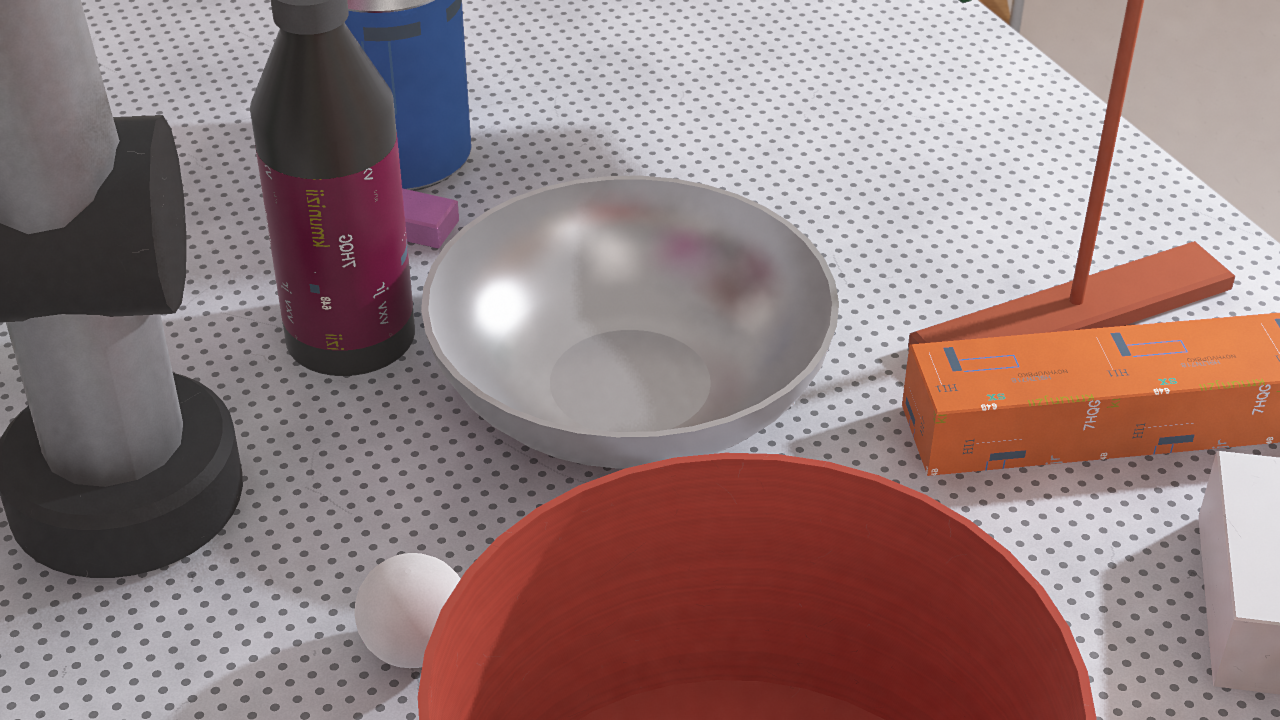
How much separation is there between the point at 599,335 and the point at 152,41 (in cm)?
36.4

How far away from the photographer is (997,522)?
0.774m

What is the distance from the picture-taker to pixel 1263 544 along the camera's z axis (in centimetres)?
71.1

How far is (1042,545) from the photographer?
0.764m

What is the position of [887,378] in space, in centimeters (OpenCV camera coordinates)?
(11.0, 0.8, 84.1)

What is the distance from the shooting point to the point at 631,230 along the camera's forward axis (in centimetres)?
87.5

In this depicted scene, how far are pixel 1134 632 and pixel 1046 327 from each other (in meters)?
0.171

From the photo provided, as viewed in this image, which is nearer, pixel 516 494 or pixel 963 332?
pixel 516 494

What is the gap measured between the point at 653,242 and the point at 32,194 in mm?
317

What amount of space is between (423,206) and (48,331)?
0.261 m

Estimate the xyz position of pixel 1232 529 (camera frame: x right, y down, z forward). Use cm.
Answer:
(22.5, 6.4, 71.7)

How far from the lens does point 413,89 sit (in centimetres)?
90.6

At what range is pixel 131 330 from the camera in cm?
70.1

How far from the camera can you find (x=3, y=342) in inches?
33.76

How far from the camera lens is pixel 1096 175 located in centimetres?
81.7

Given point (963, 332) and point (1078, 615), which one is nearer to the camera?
point (1078, 615)

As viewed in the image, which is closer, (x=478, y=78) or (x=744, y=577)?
(x=744, y=577)
